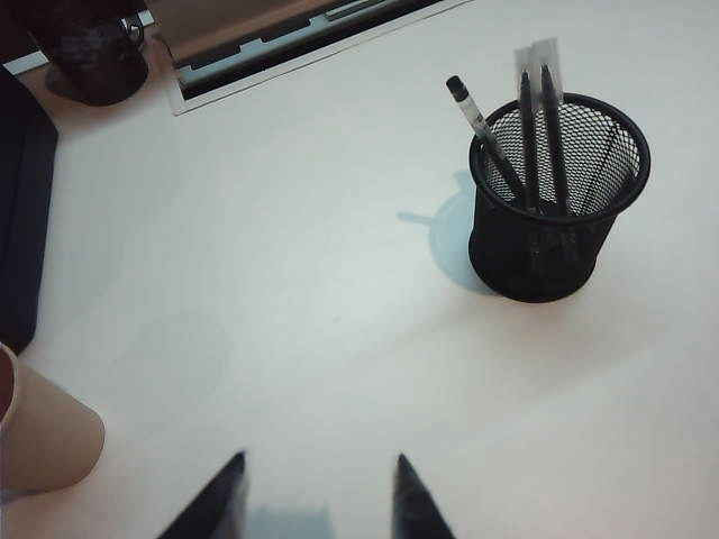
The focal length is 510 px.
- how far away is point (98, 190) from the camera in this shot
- 440 mm.
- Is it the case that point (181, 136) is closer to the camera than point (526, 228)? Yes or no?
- No.
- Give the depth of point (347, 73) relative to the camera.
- 470 mm.
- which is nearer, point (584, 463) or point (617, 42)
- Point (584, 463).
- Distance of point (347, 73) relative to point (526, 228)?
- 279 mm.
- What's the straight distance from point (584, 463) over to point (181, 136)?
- 406 mm.
